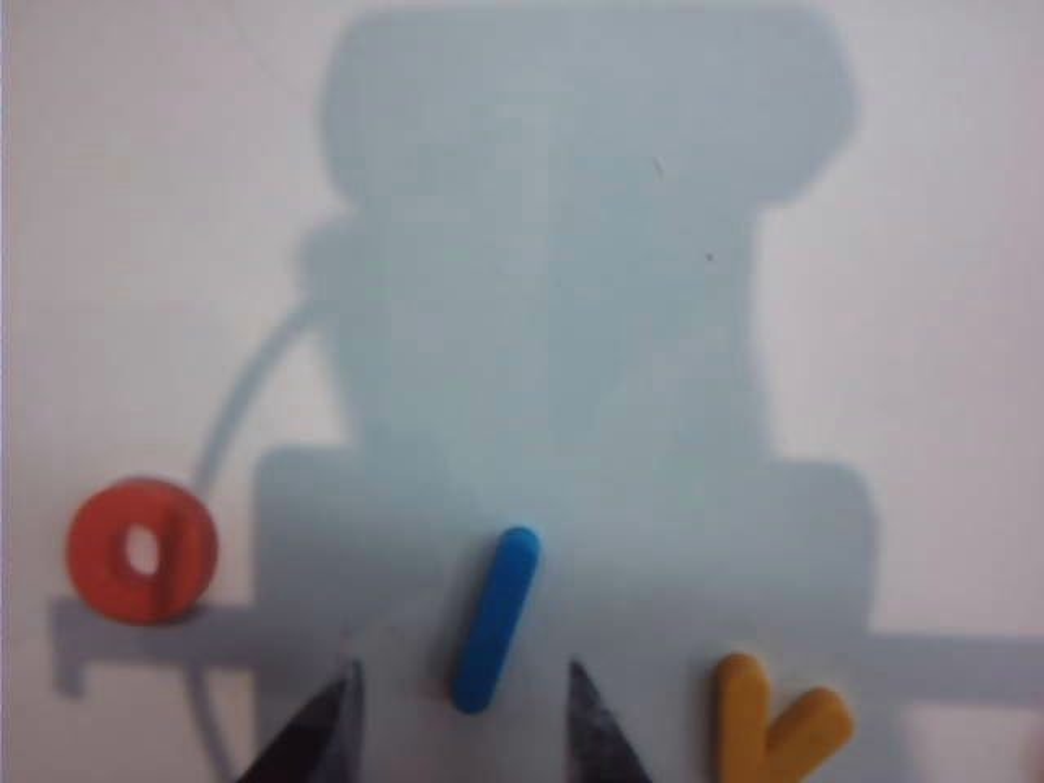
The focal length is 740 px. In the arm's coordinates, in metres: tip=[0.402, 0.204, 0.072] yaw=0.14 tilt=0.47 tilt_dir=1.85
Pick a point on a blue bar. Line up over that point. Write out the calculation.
Blue bar: at (493, 617)
Where the gripper would land: (489, 606)
Gap right in the picture ≈ 0.001 m
Gap up in the picture ≈ -0.002 m
Picture right, in the arm's axes = (cos(yaw), sin(yaw)) = (cos(0.14), sin(0.14)) = (0.990, 0.140)
Picture up, in the arm's axes = (-sin(yaw), cos(yaw)) = (-0.140, 0.990)
Move = gap right × picture right + gap up × picture up = 0.001 × (0.990, 0.140) + (-0.002) × (-0.140, 0.990) = (0.001, -0.002) m
Target = tip + move = (0.402, 0.204) + (0.001, -0.002) = (0.403, 0.202) m
Length of the move = √(0.001² + (-0.002)²) = 0.002 m
Lined up already (within 0.02 m)? 0.002 < 0.02, so yes
